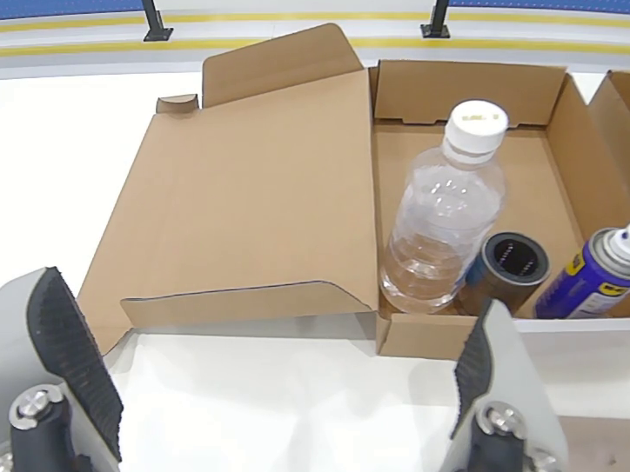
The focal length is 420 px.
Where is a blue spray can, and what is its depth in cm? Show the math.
Location: (598, 272)
Endpoints: (576, 255), (621, 301)
Span in pixels = √((621 - 576)² + (301 - 255)²) = 64 px
Physical span ≈ 4.5 cm
Distance = focal length · physical span / span in pixels = 420 · 4.5 / 64 = 29.5 cm
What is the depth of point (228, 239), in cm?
37.7
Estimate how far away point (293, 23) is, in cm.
217.2
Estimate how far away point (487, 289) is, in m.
0.315
